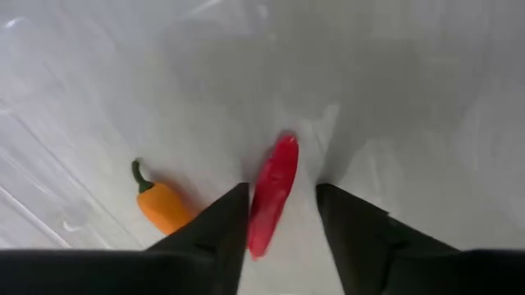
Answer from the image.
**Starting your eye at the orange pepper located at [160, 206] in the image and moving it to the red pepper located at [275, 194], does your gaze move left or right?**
right

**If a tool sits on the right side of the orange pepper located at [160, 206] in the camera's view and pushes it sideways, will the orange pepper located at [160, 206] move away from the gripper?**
yes

